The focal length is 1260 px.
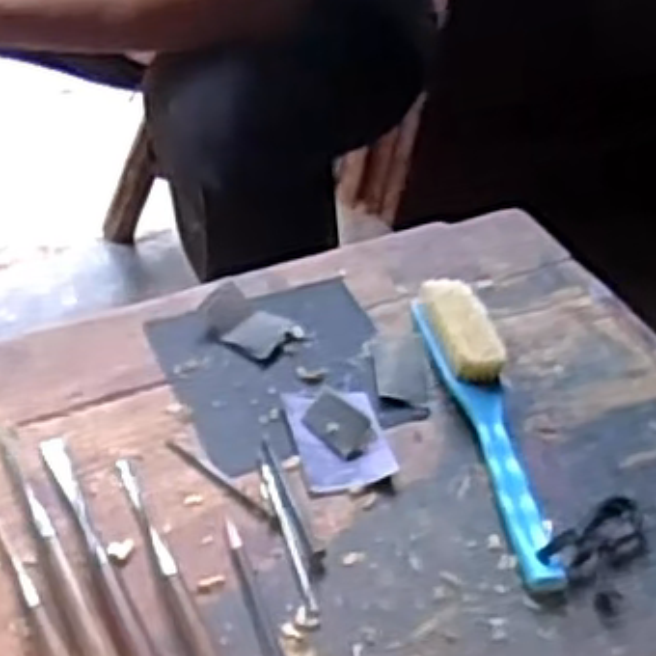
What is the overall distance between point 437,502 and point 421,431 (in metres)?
0.05

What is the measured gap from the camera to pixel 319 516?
69.9 cm

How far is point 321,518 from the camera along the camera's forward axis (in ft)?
2.29

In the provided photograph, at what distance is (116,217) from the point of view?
5.186 feet

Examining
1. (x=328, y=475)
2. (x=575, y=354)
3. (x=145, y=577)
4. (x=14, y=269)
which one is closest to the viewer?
(x=145, y=577)

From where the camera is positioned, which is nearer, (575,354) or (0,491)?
(0,491)

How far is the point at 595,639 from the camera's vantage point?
0.68m

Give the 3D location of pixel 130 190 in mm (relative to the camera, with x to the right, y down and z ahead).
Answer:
(-249, -173, 1574)

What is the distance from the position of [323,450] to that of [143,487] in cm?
10.7

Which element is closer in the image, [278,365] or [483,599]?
[483,599]

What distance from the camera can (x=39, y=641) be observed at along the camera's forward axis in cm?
61.0

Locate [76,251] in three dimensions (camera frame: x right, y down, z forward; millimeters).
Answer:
(-319, -96, 1583)

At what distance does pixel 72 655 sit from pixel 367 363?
0.885 ft

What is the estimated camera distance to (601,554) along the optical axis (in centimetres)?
70.6

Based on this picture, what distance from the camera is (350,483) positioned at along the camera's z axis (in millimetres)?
720

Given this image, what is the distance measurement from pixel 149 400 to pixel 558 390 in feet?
0.88

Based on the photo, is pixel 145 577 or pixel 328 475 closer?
pixel 145 577

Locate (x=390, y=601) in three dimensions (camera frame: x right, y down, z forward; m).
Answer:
(0.033, 0.147, 0.676)

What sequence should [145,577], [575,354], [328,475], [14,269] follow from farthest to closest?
[14,269]
[575,354]
[328,475]
[145,577]

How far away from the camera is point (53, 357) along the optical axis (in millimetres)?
749

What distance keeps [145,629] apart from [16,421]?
152 millimetres

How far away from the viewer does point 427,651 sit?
0.65m

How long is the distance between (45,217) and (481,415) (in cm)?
101.2
